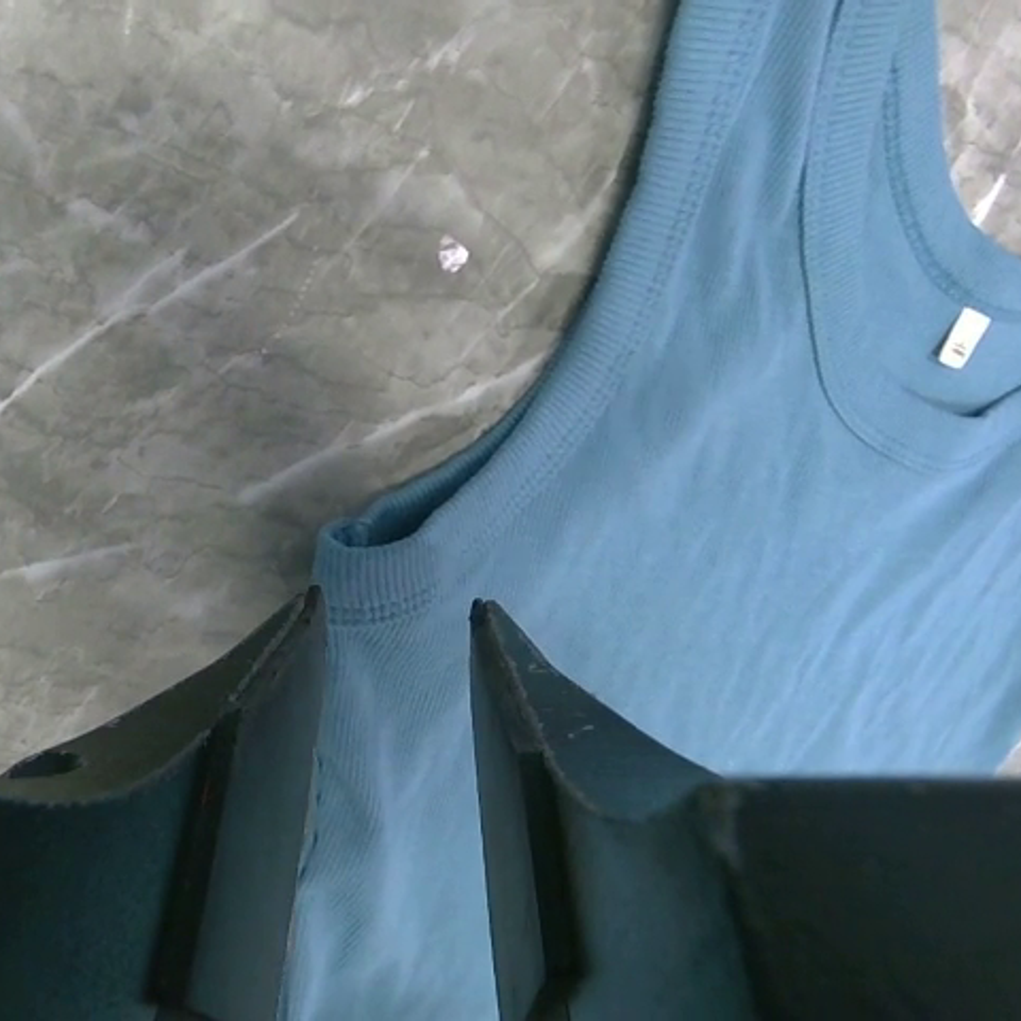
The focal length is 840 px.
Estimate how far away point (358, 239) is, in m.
0.160
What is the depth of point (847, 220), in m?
0.211
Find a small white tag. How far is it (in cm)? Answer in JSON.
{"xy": [964, 339], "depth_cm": 24.6}
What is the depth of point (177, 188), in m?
0.143
